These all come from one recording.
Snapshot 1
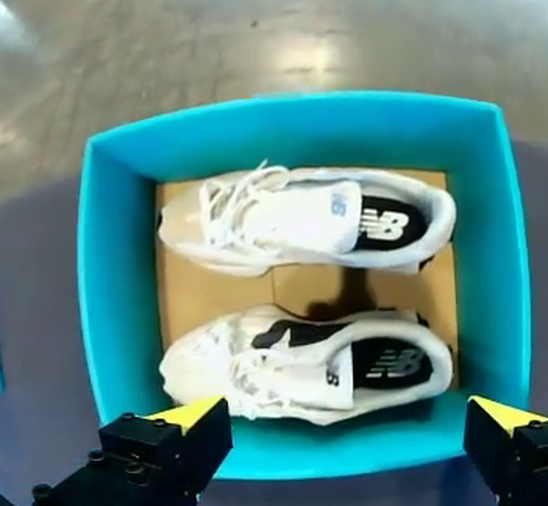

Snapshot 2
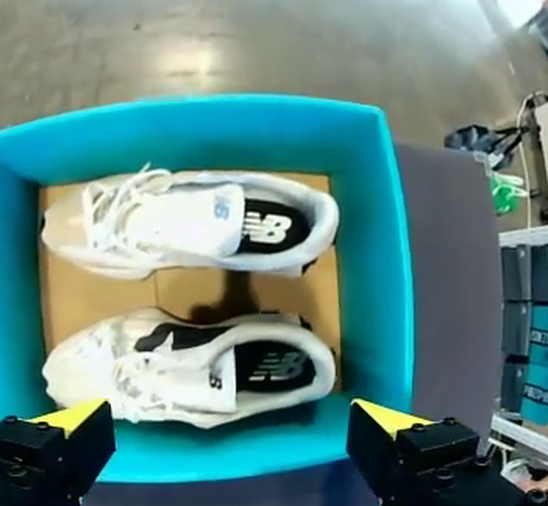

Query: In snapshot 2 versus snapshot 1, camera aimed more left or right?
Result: right
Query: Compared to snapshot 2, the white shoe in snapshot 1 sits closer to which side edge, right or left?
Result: right
